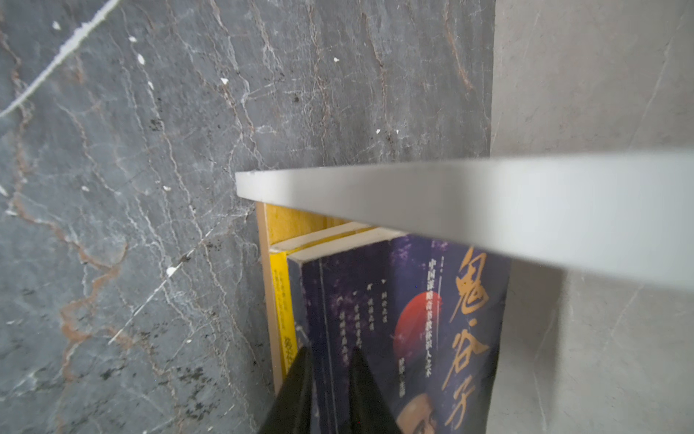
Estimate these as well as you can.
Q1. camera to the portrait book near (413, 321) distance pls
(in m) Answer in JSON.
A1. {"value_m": 0.113}

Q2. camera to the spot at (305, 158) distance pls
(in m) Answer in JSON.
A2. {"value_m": 0.156}

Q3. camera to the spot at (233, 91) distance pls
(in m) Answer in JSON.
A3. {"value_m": 0.125}

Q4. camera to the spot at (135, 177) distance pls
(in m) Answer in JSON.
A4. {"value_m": 0.102}

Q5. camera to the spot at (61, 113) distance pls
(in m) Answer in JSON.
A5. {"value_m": 0.087}

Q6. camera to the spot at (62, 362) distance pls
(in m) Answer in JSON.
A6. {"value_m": 0.092}

